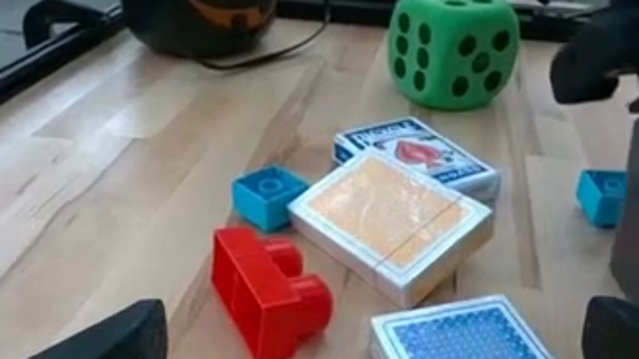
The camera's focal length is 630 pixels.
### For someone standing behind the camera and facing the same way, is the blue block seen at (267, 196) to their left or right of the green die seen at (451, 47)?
left

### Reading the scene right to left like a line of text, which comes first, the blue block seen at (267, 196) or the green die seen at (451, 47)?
the green die

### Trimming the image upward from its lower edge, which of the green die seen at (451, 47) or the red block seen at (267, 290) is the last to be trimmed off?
the green die

